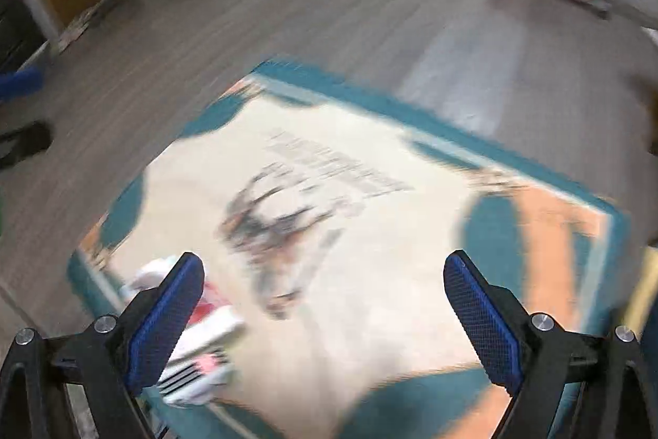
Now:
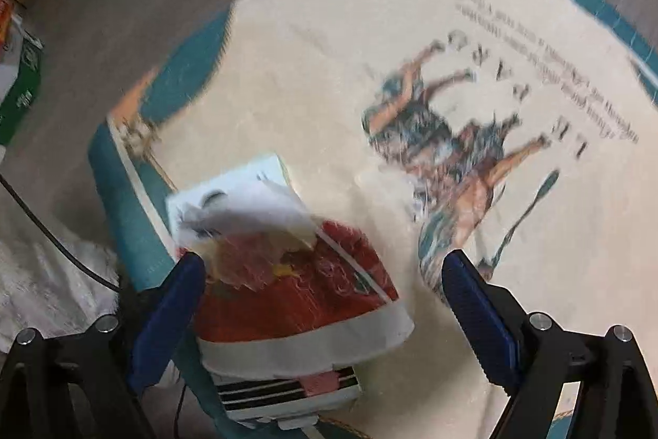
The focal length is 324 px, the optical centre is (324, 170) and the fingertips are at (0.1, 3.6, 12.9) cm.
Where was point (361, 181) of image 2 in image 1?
[218, 261]
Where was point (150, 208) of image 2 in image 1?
[112, 295]
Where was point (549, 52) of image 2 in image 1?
[335, 155]
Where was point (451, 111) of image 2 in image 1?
[268, 213]
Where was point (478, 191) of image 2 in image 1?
[286, 253]
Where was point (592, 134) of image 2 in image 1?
[367, 197]
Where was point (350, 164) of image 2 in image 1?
[213, 253]
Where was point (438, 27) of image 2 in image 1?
[261, 162]
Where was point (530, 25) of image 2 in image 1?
[321, 140]
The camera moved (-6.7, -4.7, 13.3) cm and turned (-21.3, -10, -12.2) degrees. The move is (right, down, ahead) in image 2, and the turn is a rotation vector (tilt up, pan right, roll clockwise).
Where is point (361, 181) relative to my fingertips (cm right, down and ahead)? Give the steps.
Same point in image 1: (218, 261)
Lens distortion: too large to triangulate
Depth by eye ≈ 16.9 cm
Right of the camera = (x - centre x) × depth / focal length = (361 - 324) × 16.9 / 324 = 1.9 cm
Down from the camera = (y - centre y) × depth / focal length = (181 - 170) × 16.9 / 324 = 0.6 cm
From the fingertips = (right, down, depth) - fingertips = (1.9, 0.6, 16.9) - (0.1, 3.6, 12.9) = (1.8, -3.0, 4.0) cm
Between the fingers? no
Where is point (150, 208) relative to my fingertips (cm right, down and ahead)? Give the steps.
Same point in image 1: (112, 295)
Lens distortion: too large to triangulate
Depth by eye ≈ 18.7 cm
Right of the camera ≈ -11.2 cm
Down from the camera ≈ 2.5 cm
From the fingertips = (right, down, depth) - fingertips = (-11.2, 2.5, 18.7) - (0.1, 3.6, 12.9) = (-11.3, -1.1, 5.8) cm
Between the fingers? no
